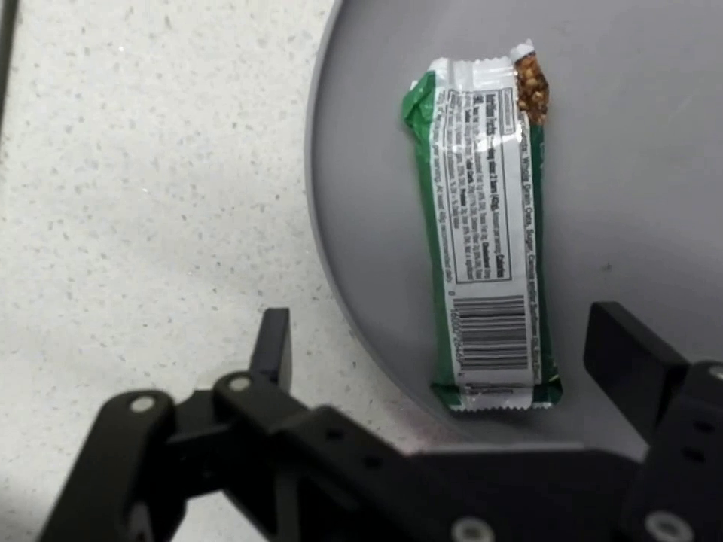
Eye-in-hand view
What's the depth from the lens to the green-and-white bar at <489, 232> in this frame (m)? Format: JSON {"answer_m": 0.194}
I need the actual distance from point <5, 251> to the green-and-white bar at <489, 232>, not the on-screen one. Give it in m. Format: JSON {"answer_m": 0.216}
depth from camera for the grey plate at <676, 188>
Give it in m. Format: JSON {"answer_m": 0.204}
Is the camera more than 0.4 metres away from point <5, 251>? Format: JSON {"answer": false}
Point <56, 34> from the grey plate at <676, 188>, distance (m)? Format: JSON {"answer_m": 0.242}
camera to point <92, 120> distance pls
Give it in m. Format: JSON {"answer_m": 0.220}
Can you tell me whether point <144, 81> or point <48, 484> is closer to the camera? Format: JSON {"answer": "point <144, 81>"}
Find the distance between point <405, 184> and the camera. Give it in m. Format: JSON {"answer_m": 0.212}
